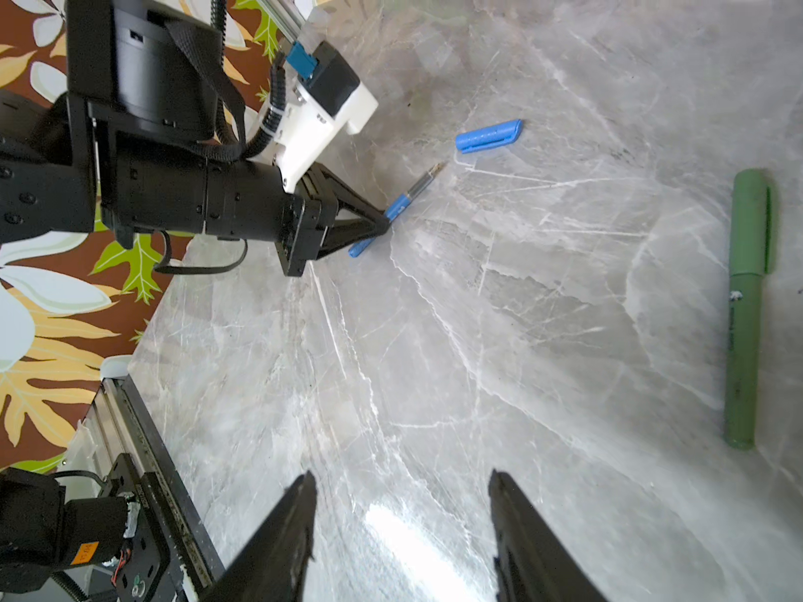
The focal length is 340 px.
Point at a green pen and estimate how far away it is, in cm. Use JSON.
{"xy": [746, 312], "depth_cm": 16.9}
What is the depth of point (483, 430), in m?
0.228
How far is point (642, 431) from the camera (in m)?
0.183
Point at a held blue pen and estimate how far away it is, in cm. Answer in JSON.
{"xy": [405, 202], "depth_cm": 33.0}
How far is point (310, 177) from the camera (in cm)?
27.1
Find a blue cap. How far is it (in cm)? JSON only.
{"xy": [487, 138], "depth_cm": 29.6}
